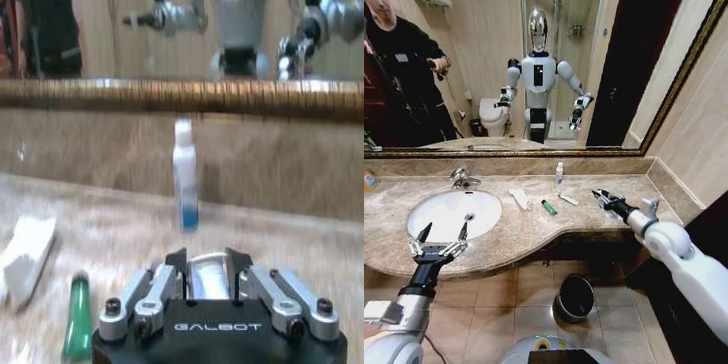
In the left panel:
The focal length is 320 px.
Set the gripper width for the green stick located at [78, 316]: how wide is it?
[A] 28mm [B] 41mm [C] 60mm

[A] 28mm

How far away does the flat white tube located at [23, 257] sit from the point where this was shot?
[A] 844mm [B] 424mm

[B] 424mm

